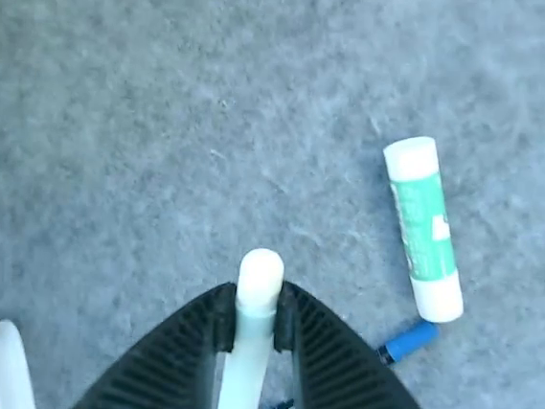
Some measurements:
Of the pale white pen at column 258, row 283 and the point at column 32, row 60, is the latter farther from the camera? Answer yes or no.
Yes
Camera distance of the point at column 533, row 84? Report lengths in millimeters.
170 mm
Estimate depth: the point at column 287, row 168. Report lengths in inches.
7.5 in
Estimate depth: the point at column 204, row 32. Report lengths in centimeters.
17.6 cm
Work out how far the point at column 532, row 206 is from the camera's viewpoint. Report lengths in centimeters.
18.6 cm
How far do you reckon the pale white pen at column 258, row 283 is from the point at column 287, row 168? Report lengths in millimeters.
83 mm
